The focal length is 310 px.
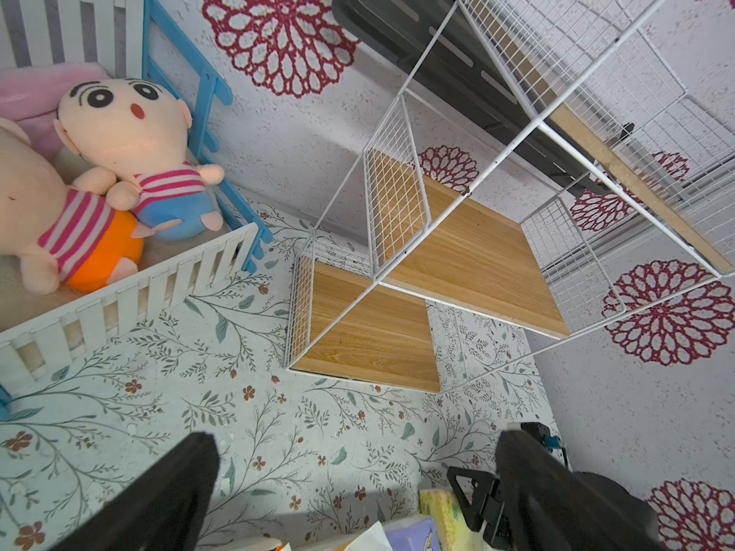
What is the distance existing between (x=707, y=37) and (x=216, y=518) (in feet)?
2.777

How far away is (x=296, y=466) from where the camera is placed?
0.392m

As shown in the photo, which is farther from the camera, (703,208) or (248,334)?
(703,208)

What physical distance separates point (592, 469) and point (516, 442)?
83.8 centimetres

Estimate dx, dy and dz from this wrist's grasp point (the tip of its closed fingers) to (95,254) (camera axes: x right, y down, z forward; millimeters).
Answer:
(-263, -69, 201)

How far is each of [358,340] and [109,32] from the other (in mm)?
496

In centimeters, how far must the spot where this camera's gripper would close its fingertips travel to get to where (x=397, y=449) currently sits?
43.3

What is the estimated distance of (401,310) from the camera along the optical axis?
0.605 meters

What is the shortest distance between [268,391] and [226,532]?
5.56 inches

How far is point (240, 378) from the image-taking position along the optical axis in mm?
405

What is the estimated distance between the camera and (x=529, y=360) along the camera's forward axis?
2.571ft

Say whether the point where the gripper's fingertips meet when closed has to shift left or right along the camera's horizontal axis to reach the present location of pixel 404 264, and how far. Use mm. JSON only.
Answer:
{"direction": "right", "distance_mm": 36}

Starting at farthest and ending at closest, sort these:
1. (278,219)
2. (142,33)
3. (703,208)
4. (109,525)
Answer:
1. (703,208)
2. (278,219)
3. (142,33)
4. (109,525)

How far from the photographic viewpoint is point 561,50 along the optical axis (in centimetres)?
43.3

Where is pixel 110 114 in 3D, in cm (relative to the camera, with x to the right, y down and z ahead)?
(-24.9, -14.7, 29.5)

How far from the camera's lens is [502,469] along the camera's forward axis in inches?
3.82

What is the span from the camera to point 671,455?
1.941 ft

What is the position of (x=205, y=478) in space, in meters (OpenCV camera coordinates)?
(-0.047, 0.055, 0.090)

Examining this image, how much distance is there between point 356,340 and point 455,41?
16.14 inches

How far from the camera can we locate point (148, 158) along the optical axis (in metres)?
0.326

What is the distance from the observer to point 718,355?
57.6 centimetres

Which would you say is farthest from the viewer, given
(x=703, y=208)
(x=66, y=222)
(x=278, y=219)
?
(x=703, y=208)

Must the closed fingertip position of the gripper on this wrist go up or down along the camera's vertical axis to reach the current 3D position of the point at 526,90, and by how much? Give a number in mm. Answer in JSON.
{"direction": "up", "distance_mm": 155}

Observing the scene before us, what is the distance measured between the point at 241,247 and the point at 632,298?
83.9cm

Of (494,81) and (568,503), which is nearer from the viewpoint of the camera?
(568,503)

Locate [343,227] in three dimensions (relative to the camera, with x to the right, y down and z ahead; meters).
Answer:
(-0.053, -0.096, 0.666)
